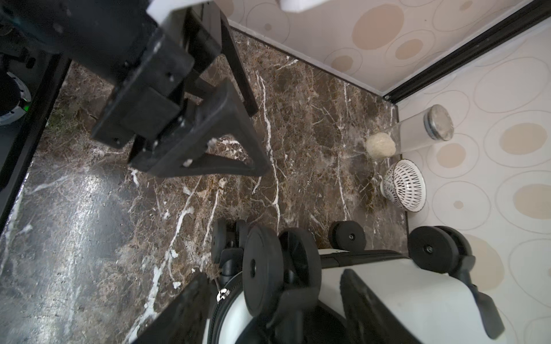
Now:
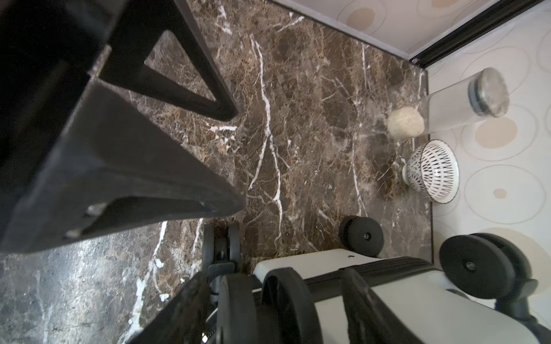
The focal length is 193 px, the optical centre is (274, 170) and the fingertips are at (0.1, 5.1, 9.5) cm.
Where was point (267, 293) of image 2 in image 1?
[285, 241]
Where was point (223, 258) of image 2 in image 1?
[232, 246]
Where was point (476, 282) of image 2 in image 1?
[434, 262]
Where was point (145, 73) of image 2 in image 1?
[199, 81]
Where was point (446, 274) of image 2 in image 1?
[413, 260]
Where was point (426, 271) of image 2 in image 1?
[398, 258]
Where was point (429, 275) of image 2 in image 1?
[401, 261]
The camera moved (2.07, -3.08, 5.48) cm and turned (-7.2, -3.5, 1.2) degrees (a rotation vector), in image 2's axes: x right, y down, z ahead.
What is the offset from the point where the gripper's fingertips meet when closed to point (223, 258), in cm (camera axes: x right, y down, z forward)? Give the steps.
In image 1: (232, 246)
Lens distortion: small
With the camera's turn undone = (232, 246) rotated by (7.2, 3.5, -1.2) degrees = (247, 219)
Disparity in y = 219 − 258 = -39 px
Pixels from centre = 219 − 170 = 49 px
Depth = (focal length × move down − pixels from centre × move ahead) ÷ disparity = (193 × (-3.08) − 49 × 5.48) ÷ (-39) = (-594.44 − 268.52) ÷ (-39) = -862.96 ÷ (-39) = 22.1 cm
Right of the camera ≈ -5.9 cm
Down from the camera ≈ 9.4 cm
Offset = (right, down, depth) − fingertips = (-5.9, 9.4, 22.1) − (0.1, 5.1, 9.5) = (-6.0, 4.3, 12.6) cm
Between the fingers? no
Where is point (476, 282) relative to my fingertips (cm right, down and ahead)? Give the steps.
In image 1: (434, 262)
Lens distortion: small
With the camera's turn undone = (434, 262) rotated by (7.2, 3.5, -1.2) degrees = (448, 234)
Disparity in y = 234 − 282 = -48 px
Pixels from centre = 234 − 170 = 64 px
Depth = (focal length × move down − pixels from centre × move ahead) ÷ disparity = (193 × (-3.08) − 64 × 5.48) ÷ (-48) = (-594.44 − 350.72) ÷ (-48) = -945.16 ÷ (-48) = 19.7 cm
Right of the camera ≈ 20.7 cm
Down from the camera ≈ 10.7 cm
Offset = (right, down, depth) − fingertips = (20.7, 10.7, 19.7) − (0.1, 5.1, 9.5) = (20.6, 5.6, 10.2) cm
Between the fingers? no
